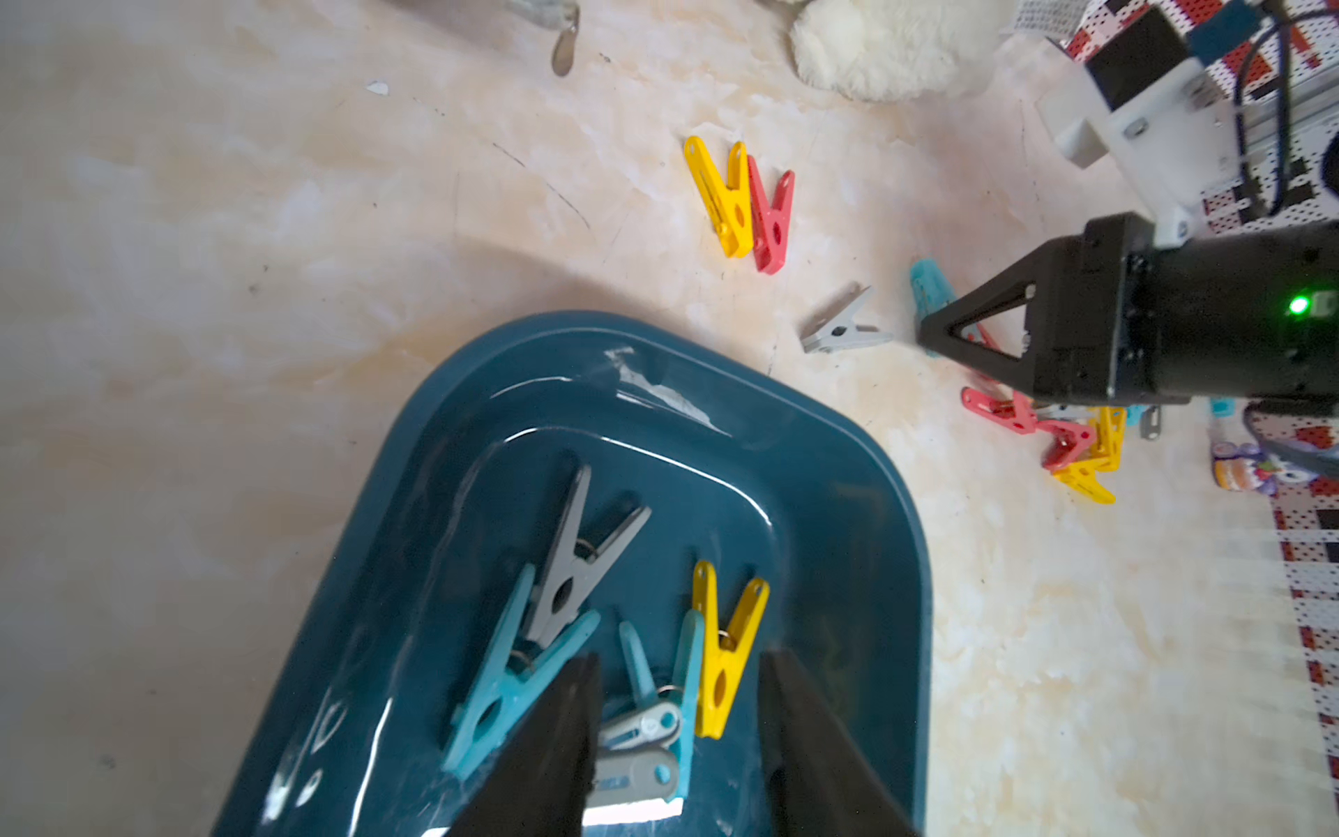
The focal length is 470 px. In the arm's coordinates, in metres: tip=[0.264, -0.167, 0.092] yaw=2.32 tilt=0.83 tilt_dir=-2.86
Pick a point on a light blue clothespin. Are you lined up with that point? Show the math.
Light blue clothespin: at (504, 692)
Going straight down, the gripper lands at: (582, 625)
Gap right in the image ≈ -0.024 m
Gap up in the image ≈ -0.016 m
Image right, in the arm's axes = (cos(yaw), sin(yaw)) = (cos(2.32), sin(2.32)) = (-0.681, 0.732)
Image up, in the arm's axes = (-sin(yaw), cos(yaw)) = (-0.732, -0.681)
Move = gap right * image right + gap up * image up = -0.024 * (-0.681, 0.732) + (-0.016) * (-0.732, -0.681) = (0.028, -0.007) m
Target = tip + move = (0.264, -0.167) + (0.028, -0.007) = (0.292, -0.174) m
Distance to move = sqrt(0.028^2 + (-0.007)^2) = 0.029 m
Lined up (within 0.02 m)? 0.029 >= 0.02, so no
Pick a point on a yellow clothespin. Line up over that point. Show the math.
Yellow clothespin: at (727, 649)
Going straight down, the gripper lands at: (582, 625)
Gap right in the image ≈ 0.056 m
Gap up in the image ≈ -0.011 m
Image right, in the arm's axes = (cos(yaw), sin(yaw)) = (cos(2.32), sin(2.32)) = (-0.681, 0.732)
Image up, in the arm's axes = (-sin(yaw), cos(yaw)) = (-0.732, -0.681)
Move = gap right * image right + gap up * image up = 0.056 * (-0.681, 0.732) + (-0.011) * (-0.732, -0.681) = (-0.030, 0.048) m
Target = tip + move = (0.264, -0.167) + (-0.030, 0.048) = (0.234, -0.119) m
Distance to move = sqrt((-0.030)^2 + 0.048^2) = 0.057 m
Already lined up (within 0.02 m)? 0.057 >= 0.02, so no
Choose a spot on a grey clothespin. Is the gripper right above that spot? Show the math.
Grey clothespin: at (839, 335)
Going straight down, the gripper lands at: (582, 625)
Gap right in the image ≈ 0.126 m
Gap up in the image ≈ 0.121 m
Image right, in the arm's axes = (cos(yaw), sin(yaw)) = (cos(2.32), sin(2.32)) = (-0.681, 0.732)
Image up, in the arm's axes = (-sin(yaw), cos(yaw)) = (-0.732, -0.681)
Move = gap right * image right + gap up * image up = 0.126 * (-0.681, 0.732) + 0.121 * (-0.732, -0.681) = (-0.174, 0.010) m
Target = tip + move = (0.264, -0.167) + (-0.174, 0.010) = (0.090, -0.157) m
Distance to move = sqrt((-0.174)^2 + 0.010^2) = 0.174 m
Lined up (within 0.02 m)? 0.174 >= 0.02, so no
